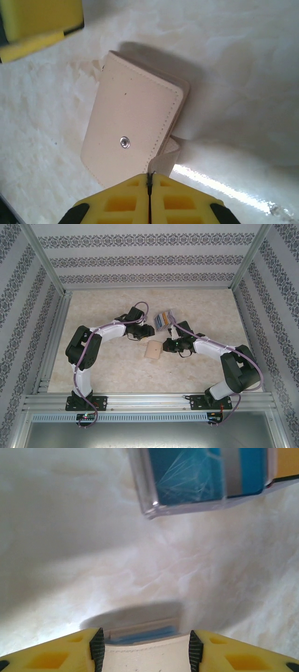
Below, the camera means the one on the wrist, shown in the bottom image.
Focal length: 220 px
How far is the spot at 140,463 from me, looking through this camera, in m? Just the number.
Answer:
0.13
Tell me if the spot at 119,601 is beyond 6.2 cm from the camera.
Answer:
Yes
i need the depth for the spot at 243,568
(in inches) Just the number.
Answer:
9
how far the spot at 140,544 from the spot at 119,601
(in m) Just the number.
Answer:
0.04
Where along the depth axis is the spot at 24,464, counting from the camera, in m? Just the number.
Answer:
0.09
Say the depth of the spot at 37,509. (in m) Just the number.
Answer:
0.10
